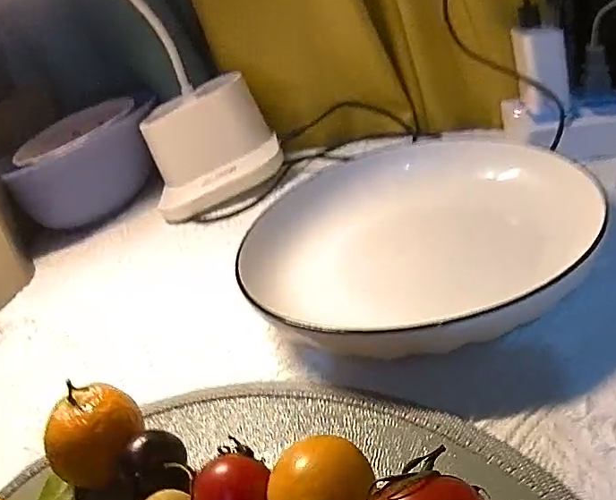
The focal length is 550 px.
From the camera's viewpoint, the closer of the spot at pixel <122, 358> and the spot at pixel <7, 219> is the spot at pixel <122, 358>.
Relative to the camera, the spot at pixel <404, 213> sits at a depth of 30.6 centimeters.
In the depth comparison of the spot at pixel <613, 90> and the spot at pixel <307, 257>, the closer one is the spot at pixel <307, 257>.
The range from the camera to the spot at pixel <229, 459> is 16.4 centimeters.
